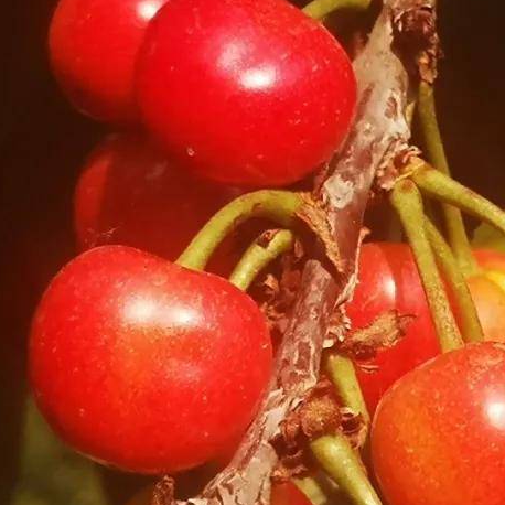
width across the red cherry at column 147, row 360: 0.022 m
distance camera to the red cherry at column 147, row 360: 0.172 m
